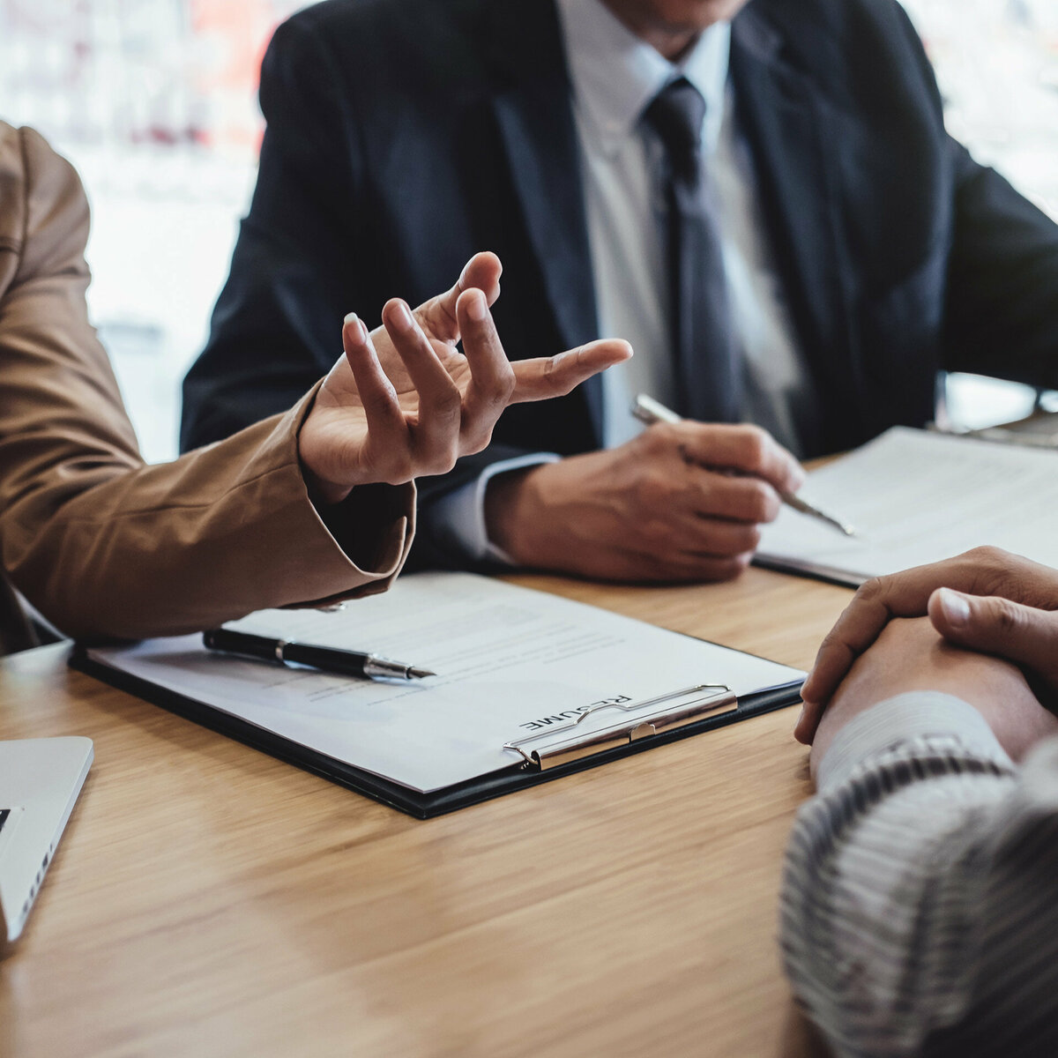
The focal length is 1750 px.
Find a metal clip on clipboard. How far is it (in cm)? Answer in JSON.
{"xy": [626, 726], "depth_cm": 85.2}
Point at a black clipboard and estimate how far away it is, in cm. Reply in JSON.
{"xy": [444, 794], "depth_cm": 81.0}
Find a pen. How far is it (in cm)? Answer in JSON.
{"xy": [310, 656], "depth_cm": 96.0}
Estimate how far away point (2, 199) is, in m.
1.17
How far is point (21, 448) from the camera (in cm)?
113.4
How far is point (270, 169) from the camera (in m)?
1.43
